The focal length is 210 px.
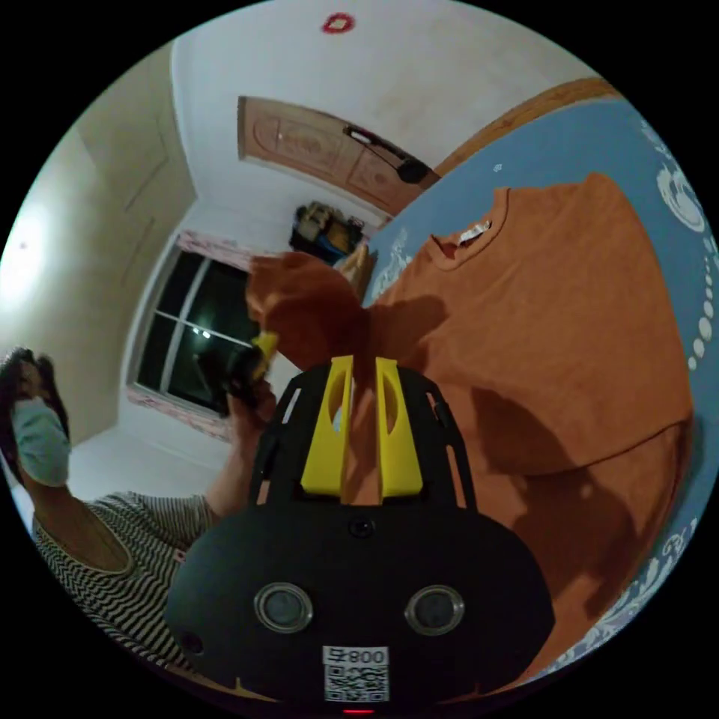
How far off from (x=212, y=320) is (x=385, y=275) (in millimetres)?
4300

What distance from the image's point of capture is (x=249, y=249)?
3.385 metres

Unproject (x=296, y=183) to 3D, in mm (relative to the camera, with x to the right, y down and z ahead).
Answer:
(-973, -2839, 2494)

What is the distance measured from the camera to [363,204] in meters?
2.791

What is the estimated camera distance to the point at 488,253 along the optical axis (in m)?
0.319

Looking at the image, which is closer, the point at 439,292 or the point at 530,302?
the point at 530,302

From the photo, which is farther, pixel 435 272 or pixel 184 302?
pixel 184 302

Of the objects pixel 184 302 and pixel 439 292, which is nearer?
pixel 439 292

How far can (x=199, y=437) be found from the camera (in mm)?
3256

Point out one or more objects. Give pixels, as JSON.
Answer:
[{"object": "blue patterned bedspread", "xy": [600, 141]}, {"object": "window", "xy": [188, 330]}, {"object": "orange long sleeve shirt", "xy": [545, 299]}]

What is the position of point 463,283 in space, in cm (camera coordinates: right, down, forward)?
(20.9, -16.1, 37.0)

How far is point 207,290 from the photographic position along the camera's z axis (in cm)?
356.9

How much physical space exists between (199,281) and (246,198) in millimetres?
1947

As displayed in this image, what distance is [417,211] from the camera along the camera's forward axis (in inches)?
26.13

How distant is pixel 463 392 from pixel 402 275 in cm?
41.4

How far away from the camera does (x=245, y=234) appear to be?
329.1 cm

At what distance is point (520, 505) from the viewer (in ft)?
0.538

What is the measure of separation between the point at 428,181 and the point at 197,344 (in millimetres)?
4881
